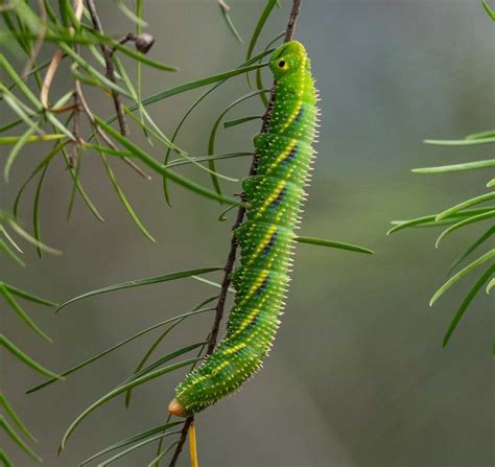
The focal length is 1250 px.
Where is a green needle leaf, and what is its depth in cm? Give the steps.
Pixel: (112, 349)
Endpoints: (26, 393), (210, 309)
Size in the image = √((210 - 26)² + (393 - 309)²) = 202 px
Physical size ≈ 5.0 cm
Depth = focal length · physical size / size in the image = 1250 · 5.0 / 202 = 30.9 cm
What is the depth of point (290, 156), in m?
0.363
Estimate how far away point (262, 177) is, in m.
0.359
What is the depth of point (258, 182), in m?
0.357
